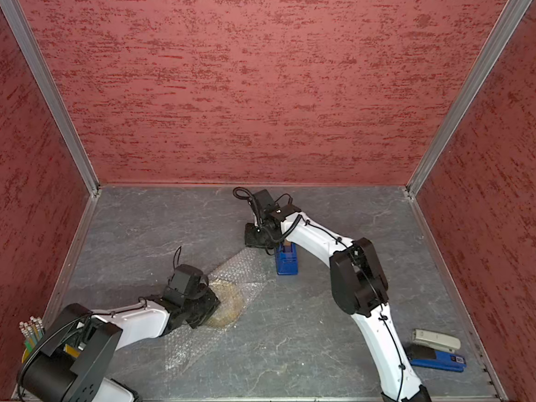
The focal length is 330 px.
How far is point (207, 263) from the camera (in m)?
1.031
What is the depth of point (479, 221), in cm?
94.0
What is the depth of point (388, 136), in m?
1.100
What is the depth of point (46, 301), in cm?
99.3
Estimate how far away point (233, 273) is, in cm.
97.3
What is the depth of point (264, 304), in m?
0.945
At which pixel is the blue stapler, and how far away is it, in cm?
(443, 361), 81.9 cm
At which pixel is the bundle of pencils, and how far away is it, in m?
(32, 330), 0.715 m
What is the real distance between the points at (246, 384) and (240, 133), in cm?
73.0
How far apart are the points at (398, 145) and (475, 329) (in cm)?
60.3
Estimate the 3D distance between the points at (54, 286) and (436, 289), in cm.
115.0
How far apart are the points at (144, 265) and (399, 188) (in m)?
0.944
